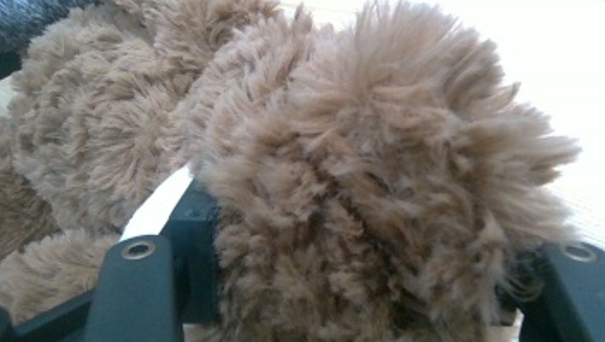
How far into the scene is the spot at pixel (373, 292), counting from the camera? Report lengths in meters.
about 0.073 meters
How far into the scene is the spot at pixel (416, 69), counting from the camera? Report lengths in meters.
about 0.074 meters
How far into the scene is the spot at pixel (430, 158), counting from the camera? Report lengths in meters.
about 0.070 meters
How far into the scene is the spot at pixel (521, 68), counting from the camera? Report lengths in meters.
about 0.264 meters
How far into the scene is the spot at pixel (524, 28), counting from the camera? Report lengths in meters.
about 0.301 meters
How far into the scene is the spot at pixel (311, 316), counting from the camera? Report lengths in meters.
about 0.074 meters
